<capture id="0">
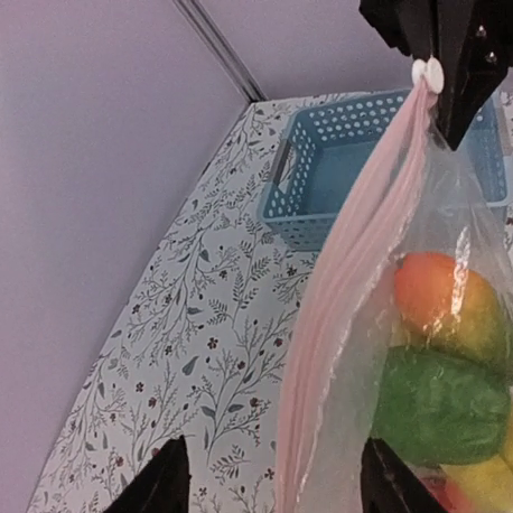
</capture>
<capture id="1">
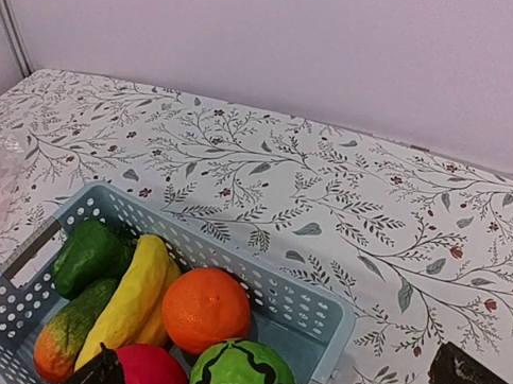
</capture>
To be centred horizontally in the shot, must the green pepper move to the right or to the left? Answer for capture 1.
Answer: Right
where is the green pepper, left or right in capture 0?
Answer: Right
